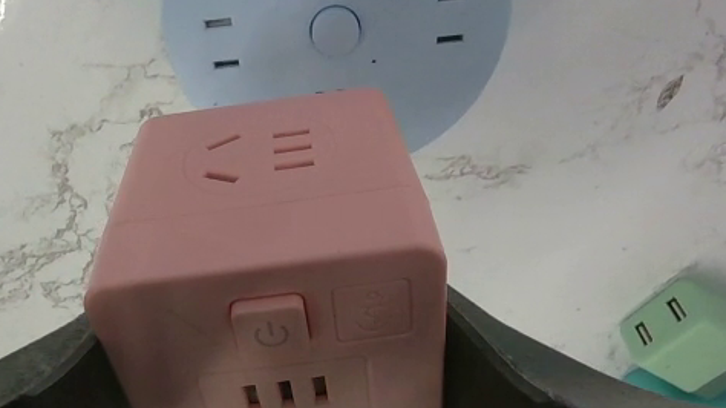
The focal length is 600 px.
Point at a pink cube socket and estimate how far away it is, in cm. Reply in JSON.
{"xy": [268, 292], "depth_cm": 9.8}
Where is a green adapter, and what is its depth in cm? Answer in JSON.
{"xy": [697, 341], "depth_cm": 25.0}
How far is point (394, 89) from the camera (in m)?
0.183
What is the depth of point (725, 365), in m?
0.256
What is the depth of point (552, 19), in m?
0.198
